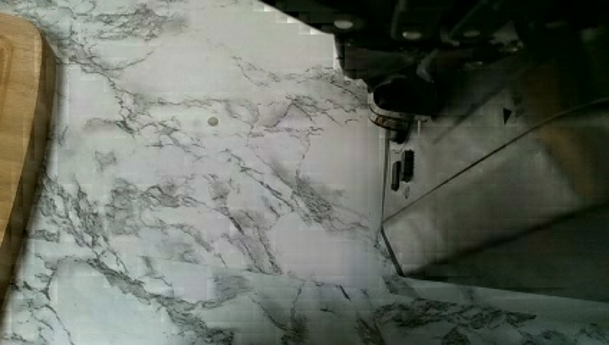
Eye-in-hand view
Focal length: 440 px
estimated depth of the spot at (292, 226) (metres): 0.260
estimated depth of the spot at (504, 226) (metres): 0.149
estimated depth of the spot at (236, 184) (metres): 0.263
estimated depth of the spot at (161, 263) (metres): 0.242
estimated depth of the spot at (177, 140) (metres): 0.266
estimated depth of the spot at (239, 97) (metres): 0.282
